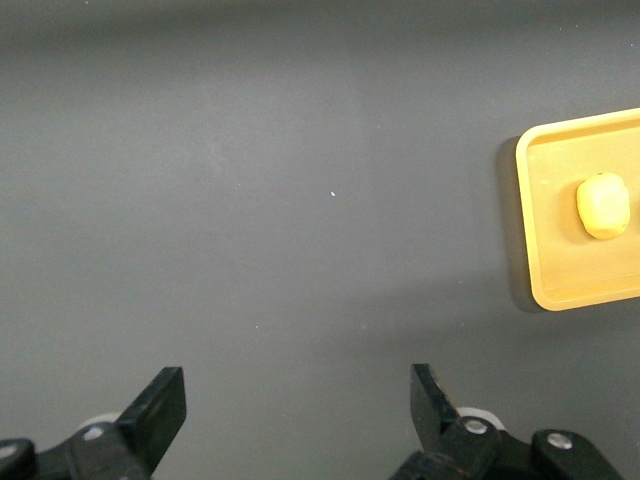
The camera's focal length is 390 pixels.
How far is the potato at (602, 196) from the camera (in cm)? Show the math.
True size ≈ 9.2 cm
Edges: (601, 173), (605, 239)
Size in the image = sqrt((605 - 601)^2 + (239 - 173)^2) = 66 px
Depth = focal length * true size / size in the image = 390 * 9.2 / 66 = 54.4 cm
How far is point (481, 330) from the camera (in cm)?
58.3
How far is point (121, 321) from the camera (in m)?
0.57
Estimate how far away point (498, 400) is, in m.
0.59
